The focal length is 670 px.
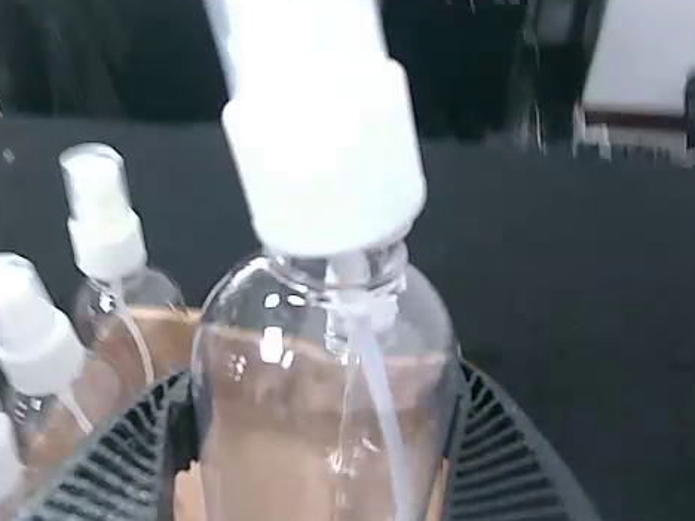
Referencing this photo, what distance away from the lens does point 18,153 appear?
433 millimetres

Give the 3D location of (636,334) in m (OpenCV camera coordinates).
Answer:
(0.135, 0.035, 0.327)

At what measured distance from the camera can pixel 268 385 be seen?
0.112 m

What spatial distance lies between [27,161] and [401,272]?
38.9 cm

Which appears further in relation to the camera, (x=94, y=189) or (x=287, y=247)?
(x=94, y=189)

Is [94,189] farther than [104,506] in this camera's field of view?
Yes

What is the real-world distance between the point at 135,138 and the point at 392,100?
1.246ft

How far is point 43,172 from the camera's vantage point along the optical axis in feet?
1.368

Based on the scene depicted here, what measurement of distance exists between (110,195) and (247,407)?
0.120 meters

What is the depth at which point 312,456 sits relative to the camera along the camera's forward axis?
0.117 meters

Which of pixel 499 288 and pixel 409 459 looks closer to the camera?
pixel 409 459

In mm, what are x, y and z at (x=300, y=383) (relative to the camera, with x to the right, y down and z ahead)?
(-8, 20, 111)

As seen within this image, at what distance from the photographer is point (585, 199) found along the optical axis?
0.394 meters

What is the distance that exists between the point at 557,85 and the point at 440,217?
1332 millimetres

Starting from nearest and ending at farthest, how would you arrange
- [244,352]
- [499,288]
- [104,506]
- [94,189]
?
1. [104,506]
2. [244,352]
3. [94,189]
4. [499,288]

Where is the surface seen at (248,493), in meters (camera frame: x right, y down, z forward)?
(-0.018, 0.042, 0.122)

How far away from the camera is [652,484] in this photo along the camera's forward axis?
27.5cm

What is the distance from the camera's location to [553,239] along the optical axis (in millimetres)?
372

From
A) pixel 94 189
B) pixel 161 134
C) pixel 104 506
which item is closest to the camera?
pixel 104 506

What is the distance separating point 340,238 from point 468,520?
0.042m

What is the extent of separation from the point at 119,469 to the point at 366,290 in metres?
0.045

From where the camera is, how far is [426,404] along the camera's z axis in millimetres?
117

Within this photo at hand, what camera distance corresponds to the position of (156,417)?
0.111 meters
